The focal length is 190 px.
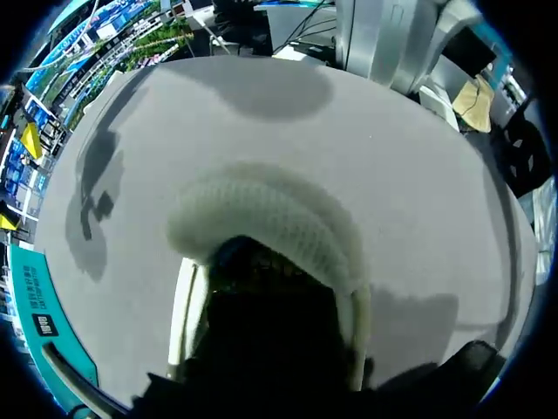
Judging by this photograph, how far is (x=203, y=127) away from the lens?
0.188 m

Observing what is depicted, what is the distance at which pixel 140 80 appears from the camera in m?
0.279

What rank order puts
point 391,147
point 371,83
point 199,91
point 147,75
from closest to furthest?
point 391,147
point 371,83
point 199,91
point 147,75

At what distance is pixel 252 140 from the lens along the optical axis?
173mm

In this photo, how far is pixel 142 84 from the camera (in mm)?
268

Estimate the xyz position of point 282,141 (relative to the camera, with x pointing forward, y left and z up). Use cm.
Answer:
(16.9, -0.9, 6.4)

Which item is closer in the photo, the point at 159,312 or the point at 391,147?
the point at 159,312

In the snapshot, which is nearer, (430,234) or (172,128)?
(430,234)

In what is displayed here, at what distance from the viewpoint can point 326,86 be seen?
18.9cm

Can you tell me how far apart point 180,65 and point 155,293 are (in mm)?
412

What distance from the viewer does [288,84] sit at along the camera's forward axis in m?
0.196

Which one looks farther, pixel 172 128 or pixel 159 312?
pixel 172 128

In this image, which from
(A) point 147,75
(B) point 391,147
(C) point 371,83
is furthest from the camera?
(A) point 147,75

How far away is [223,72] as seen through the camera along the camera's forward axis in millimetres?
223

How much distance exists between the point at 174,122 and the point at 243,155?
123 millimetres

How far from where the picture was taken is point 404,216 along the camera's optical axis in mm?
136

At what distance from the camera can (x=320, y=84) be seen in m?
0.191

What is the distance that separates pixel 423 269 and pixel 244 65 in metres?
0.347

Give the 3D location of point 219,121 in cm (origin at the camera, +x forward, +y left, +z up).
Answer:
(18.7, 6.2, 9.9)

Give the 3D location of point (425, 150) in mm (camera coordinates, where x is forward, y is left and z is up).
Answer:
(152, -175, 68)

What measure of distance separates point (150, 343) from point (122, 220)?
0.144 metres

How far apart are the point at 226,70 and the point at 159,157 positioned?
0.173m

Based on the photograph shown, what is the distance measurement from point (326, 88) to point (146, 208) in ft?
0.828
